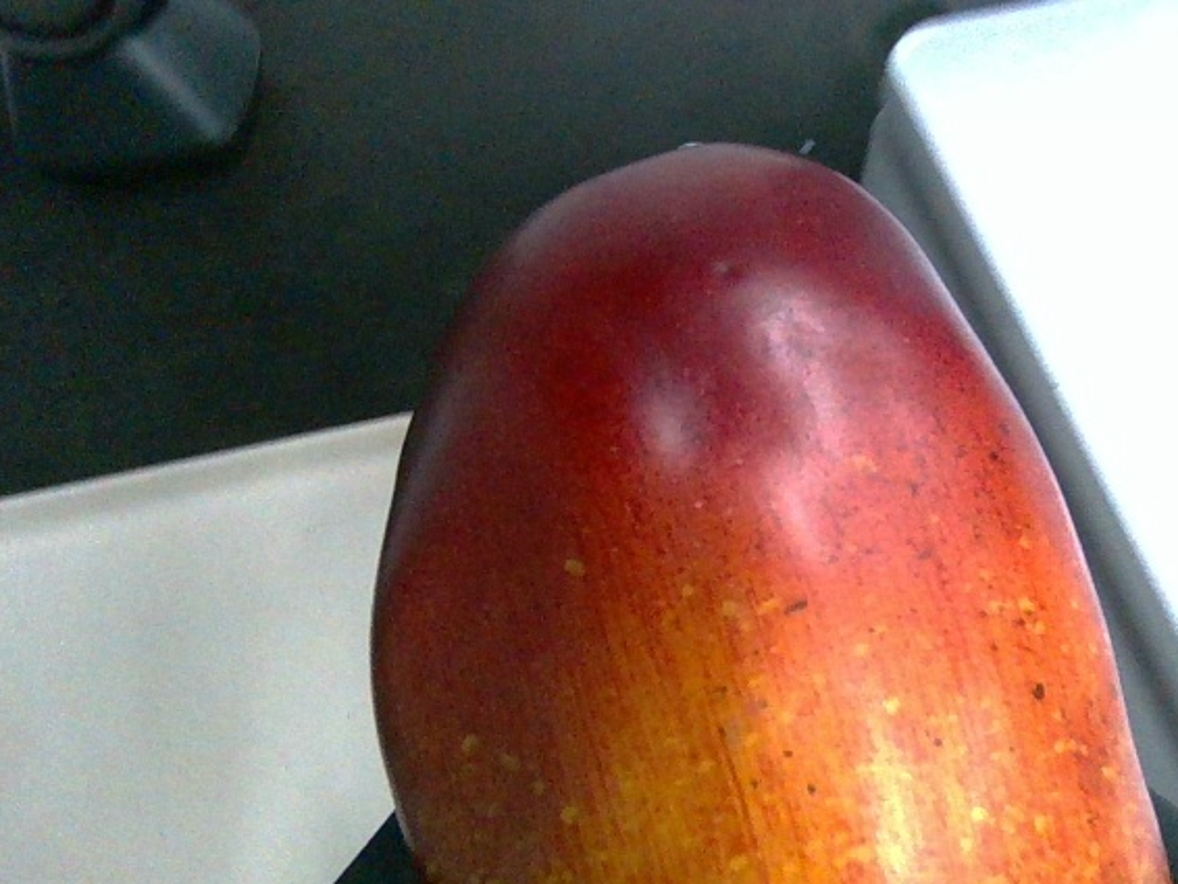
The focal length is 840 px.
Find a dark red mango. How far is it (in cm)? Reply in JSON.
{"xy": [764, 627], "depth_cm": 5.9}
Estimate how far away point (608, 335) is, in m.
0.067
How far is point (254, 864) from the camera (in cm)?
22.1
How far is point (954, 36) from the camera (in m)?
0.227
